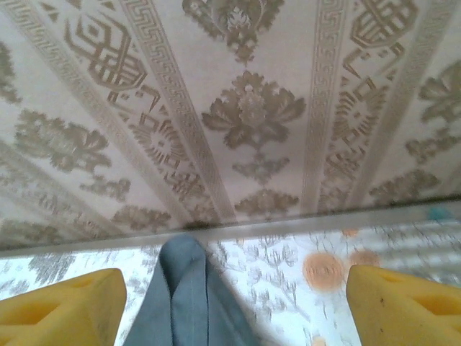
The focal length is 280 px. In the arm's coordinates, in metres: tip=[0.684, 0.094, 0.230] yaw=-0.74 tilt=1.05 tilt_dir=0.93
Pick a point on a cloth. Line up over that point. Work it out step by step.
Cloth: at (189, 309)
Where the gripper would land: (272, 335)
Gap right in the picture ≈ -0.075 m
Gap up in the picture ≈ 0.023 m
Picture right, in the arm's axes = (cos(yaw), sin(yaw)) = (cos(-0.74), sin(-0.74)) = (0.738, -0.674)
Picture up, in the arm's axes = (-sin(yaw), cos(yaw)) = (0.674, 0.738)
Move = gap right × picture right + gap up × picture up = -0.075 × (0.738, -0.674) + 0.023 × (0.674, 0.738) = (-0.040, 0.068) m
New position = tip + move = (0.684, 0.094) + (-0.040, 0.068) = (0.644, 0.162) m
Distance to move = √((-0.040)² + 0.068²) = 0.079 m
Lined up before the move (within 0.02 m)? 0.079 ≥ 0.02, so no
